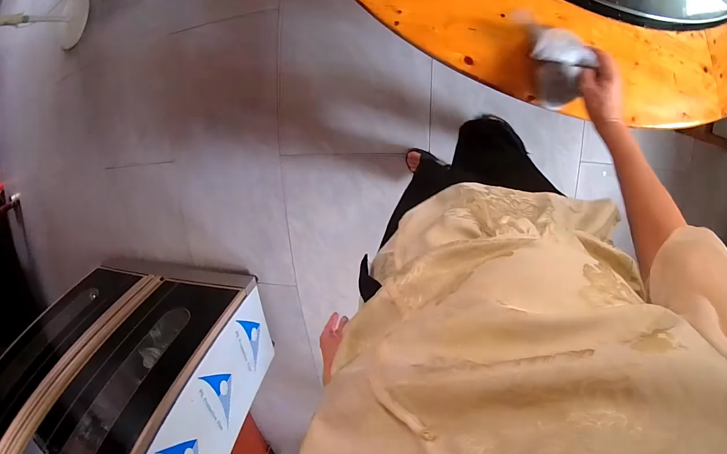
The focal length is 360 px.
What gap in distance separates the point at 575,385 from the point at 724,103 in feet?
2.48

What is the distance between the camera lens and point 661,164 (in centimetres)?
110.0

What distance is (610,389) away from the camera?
13.5 cm

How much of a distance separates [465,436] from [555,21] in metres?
0.60

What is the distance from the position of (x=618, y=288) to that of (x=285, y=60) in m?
1.34

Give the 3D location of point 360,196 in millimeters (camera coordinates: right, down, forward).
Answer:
(-14, -117, 1366)

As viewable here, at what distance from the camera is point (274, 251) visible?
1.55m

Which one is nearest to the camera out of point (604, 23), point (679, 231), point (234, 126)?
point (679, 231)

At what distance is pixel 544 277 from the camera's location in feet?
0.70

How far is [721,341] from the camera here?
0.12 metres

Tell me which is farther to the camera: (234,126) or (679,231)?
(234,126)

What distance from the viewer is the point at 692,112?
17.70 inches

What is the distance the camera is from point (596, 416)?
137 millimetres

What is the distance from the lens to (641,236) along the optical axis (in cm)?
33.9

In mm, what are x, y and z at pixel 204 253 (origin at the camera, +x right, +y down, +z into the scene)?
(-775, 126, 1600)

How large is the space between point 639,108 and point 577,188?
797mm

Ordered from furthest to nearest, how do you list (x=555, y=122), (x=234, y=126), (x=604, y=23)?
(x=234, y=126) > (x=555, y=122) > (x=604, y=23)

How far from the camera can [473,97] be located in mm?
1185

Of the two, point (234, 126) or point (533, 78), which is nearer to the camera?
point (533, 78)

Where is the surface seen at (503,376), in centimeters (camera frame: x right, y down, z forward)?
(7.1, 8.1, 16.8)

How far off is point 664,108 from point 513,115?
2.407ft

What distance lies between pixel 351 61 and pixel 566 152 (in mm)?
877
